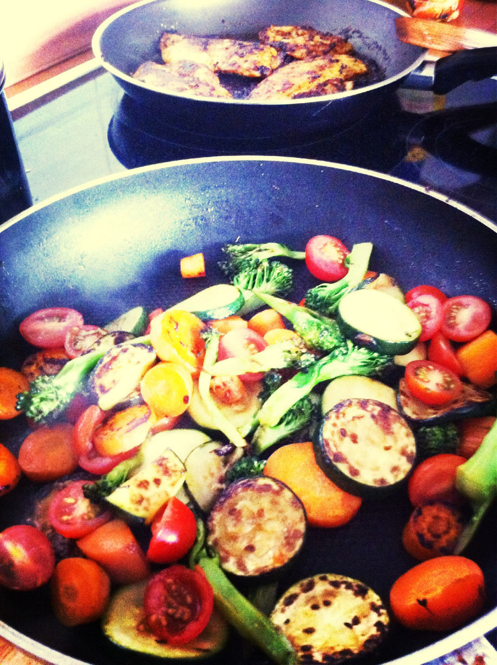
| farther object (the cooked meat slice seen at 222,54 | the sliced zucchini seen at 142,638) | cooked meat slice |
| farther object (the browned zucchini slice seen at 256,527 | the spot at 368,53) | spot at 368,53 |
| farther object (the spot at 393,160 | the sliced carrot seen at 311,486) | spot at 393,160 |
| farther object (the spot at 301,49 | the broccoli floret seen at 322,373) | spot at 301,49 |
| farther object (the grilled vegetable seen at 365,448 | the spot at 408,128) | spot at 408,128 |
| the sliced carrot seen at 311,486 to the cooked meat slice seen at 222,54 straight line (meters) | 0.356 |
